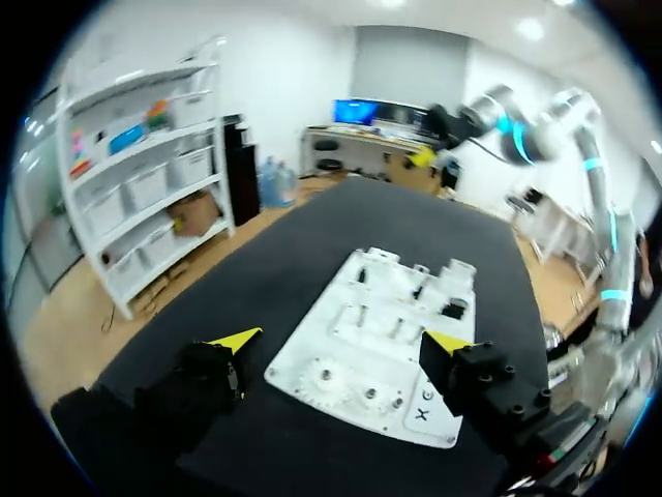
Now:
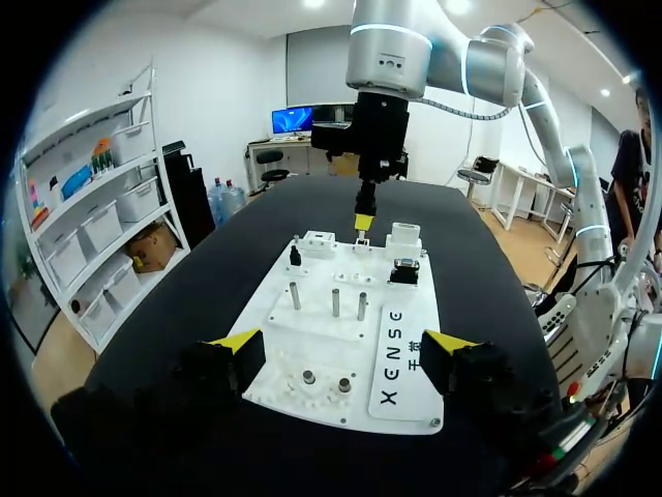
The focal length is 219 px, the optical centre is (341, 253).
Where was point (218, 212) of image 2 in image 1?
[266, 190]
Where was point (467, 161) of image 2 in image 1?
[516, 186]
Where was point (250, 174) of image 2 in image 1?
[303, 157]
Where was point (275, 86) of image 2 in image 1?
[340, 75]
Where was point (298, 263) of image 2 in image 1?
[364, 281]
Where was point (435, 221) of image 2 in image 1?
[485, 257]
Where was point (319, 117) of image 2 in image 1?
[381, 114]
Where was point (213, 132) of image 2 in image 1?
[272, 110]
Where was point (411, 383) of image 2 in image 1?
[440, 405]
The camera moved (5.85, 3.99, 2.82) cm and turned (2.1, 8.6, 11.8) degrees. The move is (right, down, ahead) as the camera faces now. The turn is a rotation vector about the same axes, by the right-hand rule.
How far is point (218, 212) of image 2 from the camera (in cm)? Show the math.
In image 1: (266, 190)
Lens distortion: too large to triangulate
Depth by eye ≈ 183.5 cm
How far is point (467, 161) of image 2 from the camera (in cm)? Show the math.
In image 1: (516, 186)
Lens distortion: too large to triangulate
Depth by eye ≈ 253.5 cm
